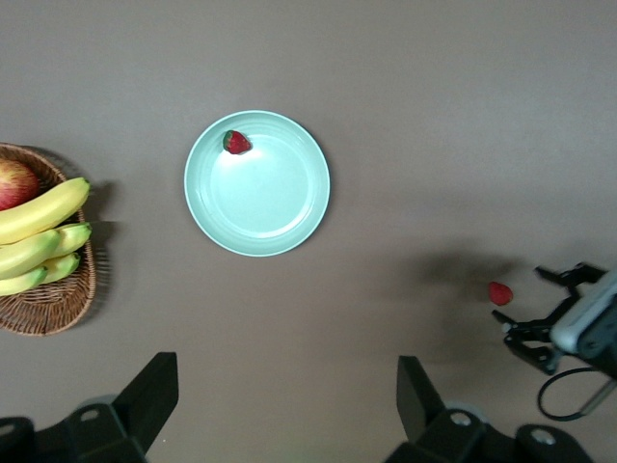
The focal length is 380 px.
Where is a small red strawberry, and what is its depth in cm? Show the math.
Pixel: (236, 144)
Endpoints: (223, 142), (249, 142)
Apparent span = 249 - 223 = 26 px
Actual span ≈ 3.4 cm
Depth = focal length · actual span / apparent span = 380 · 3.4 / 26 = 49.7 cm
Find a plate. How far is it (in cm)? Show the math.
Pixel: (257, 202)
Endpoints: (256, 110), (256, 256)
Apparent span = 256 - 110 = 146 px
Actual span ≈ 19.8 cm
Depth = focal length · actual span / apparent span = 380 · 19.8 / 146 = 51.5 cm
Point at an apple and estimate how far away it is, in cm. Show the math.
Pixel: (17, 180)
Endpoints: (19, 162), (19, 204)
Apparent span = 204 - 162 = 42 px
Actual span ≈ 5.5 cm
Depth = focal length · actual span / apparent span = 380 · 5.5 / 42 = 49.8 cm
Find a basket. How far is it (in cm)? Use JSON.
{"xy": [43, 311], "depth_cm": 56.3}
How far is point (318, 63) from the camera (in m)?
0.50
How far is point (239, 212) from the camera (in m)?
0.53
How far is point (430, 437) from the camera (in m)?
0.10
